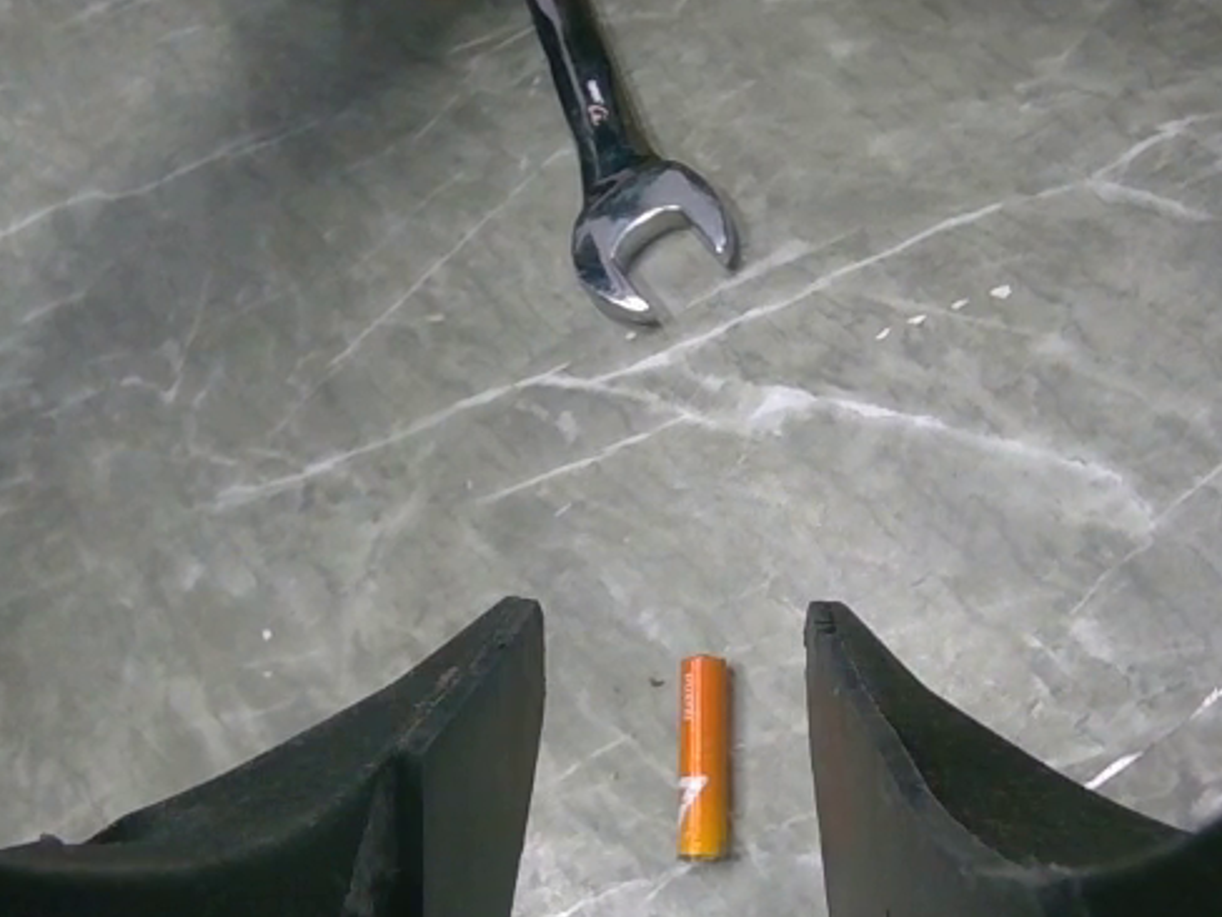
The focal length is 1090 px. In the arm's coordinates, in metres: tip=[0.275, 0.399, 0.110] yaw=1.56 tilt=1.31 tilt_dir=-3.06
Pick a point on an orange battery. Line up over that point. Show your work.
Orange battery: at (702, 690)
Going straight down, the gripper lands at: (828, 752)
Gap right in the image ≈ -0.026 m
Gap up in the image ≈ 0.014 m
Image right, in the arm's axes = (cos(yaw), sin(yaw)) = (cos(1.56), sin(1.56)) = (0.011, 1.000)
Image up, in the arm's axes = (-sin(yaw), cos(yaw)) = (-1.000, 0.011)
Move = gap right * image right + gap up * image up = -0.026 * (0.011, 1.000) + 0.014 * (-1.000, 0.011) = (-0.014, -0.026) m
New position = tip + move = (0.275, 0.399) + (-0.014, -0.026) = (0.261, 0.373) m
Distance to move = sqrt((-0.014)^2 + (-0.026)^2) = 0.030 m
Lined up before moving (within 0.02 m)? 0.030 >= 0.02, so no
